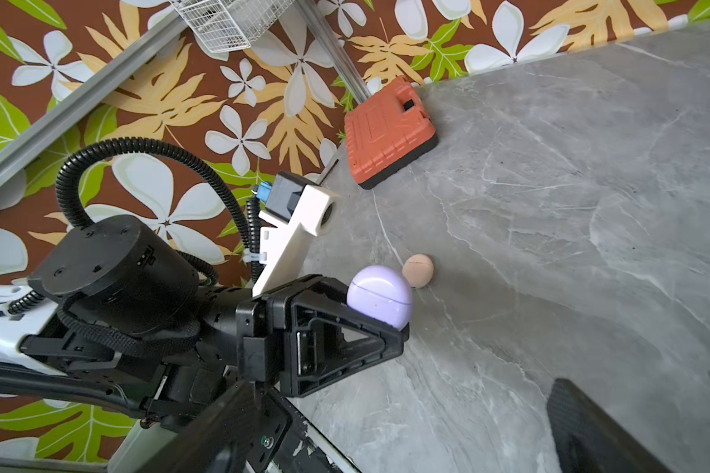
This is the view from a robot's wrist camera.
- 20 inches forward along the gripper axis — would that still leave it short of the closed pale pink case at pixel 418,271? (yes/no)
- no
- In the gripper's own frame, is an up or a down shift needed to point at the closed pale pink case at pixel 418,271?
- down
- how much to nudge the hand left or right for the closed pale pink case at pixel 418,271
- right 3 centimeters
